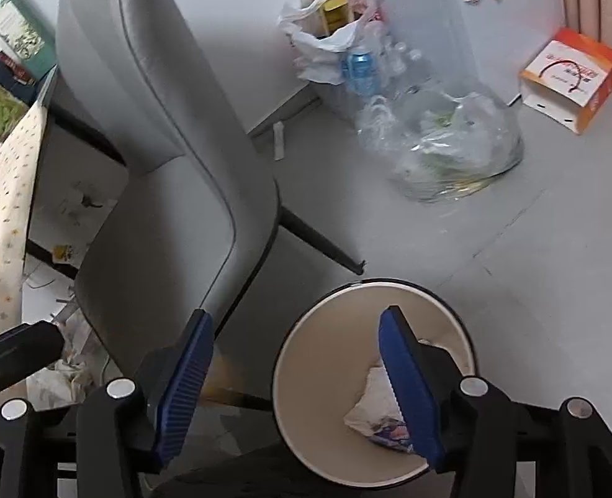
farther object (the point at (81, 186) | the point at (1, 358)) ... point at (81, 186)
distance from the point at (13, 162) to the point at (402, 15) (inches) ... 36
depth at the point at (402, 15) (inches) ... 32
